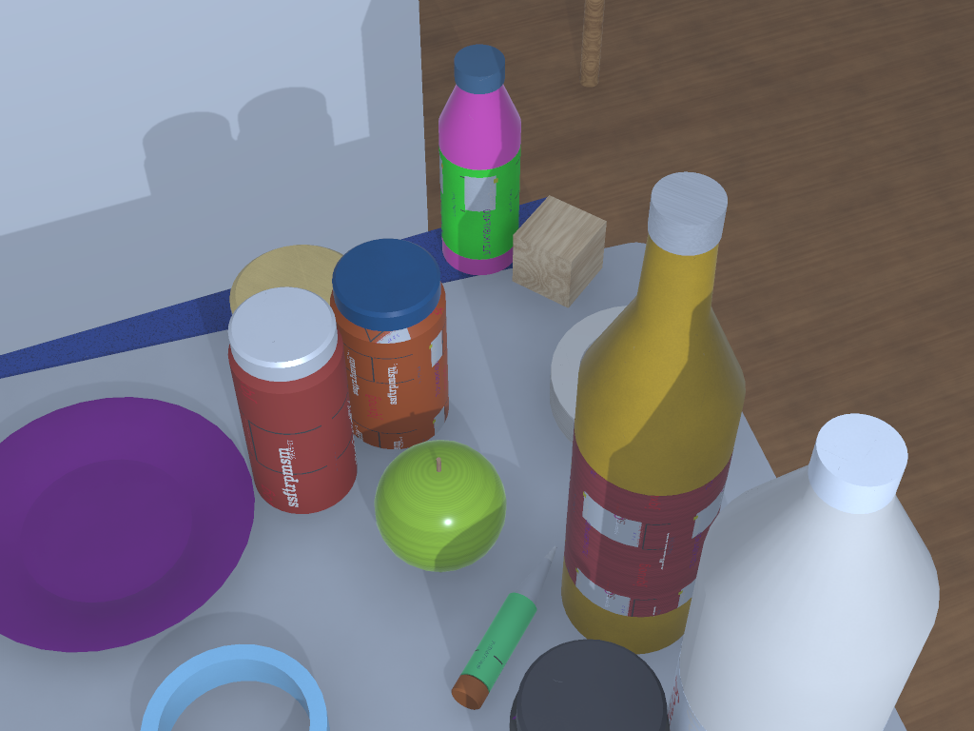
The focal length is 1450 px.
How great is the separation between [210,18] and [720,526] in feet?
2.440

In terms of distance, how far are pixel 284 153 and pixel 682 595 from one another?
0.666m

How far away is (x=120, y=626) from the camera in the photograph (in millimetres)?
773

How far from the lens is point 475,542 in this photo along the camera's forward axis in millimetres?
772

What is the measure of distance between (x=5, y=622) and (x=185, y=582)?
0.315 feet

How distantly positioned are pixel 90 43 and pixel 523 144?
3.298 feet

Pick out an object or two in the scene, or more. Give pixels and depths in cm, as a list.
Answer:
- bottle (479, 165): 87.9 cm

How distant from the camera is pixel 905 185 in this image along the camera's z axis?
199.6 cm

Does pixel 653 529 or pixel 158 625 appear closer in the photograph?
pixel 653 529

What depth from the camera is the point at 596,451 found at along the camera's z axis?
2.162 ft

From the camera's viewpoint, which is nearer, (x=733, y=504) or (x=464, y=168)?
(x=733, y=504)

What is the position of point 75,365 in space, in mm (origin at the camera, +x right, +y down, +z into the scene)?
(-257, 0, 904)

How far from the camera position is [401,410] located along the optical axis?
2.719 ft

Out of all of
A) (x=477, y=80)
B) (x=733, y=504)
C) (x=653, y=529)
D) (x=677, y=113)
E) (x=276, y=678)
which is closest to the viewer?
(x=733, y=504)

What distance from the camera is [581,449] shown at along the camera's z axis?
2.213 feet

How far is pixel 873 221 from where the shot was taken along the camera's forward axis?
1.951 m

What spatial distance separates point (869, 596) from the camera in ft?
1.641

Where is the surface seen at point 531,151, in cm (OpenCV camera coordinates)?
(6.2, -30.0, 203.8)
